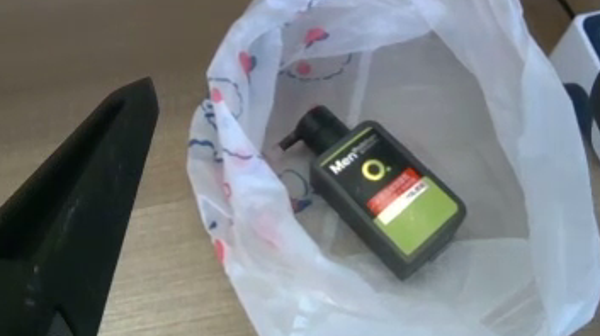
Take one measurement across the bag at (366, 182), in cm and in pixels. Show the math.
True size ≈ 23.0 cm
Edges: (214, 245), (568, 99)
Size in the image = √((568 - 214)² + (245 - 99)²) = 383 px
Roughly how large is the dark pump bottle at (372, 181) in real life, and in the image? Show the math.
True size ≈ 12.9 cm
Edges: (305, 115), (441, 250)
Size in the image = √((441 - 305)² + (250 - 115)²) = 192 px
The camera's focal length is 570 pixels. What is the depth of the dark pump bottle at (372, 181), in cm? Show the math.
Distance = focal length × true size / size in the image = 570 × 12.9 / 192 = 38.3 cm
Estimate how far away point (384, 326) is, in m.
0.282
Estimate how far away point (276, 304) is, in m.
0.290
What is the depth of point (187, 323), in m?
0.361
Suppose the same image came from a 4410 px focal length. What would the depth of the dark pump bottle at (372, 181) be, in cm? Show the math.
Distance = focal length × true size / size in the image = 4410 × 12.9 / 192 = 296.3 cm
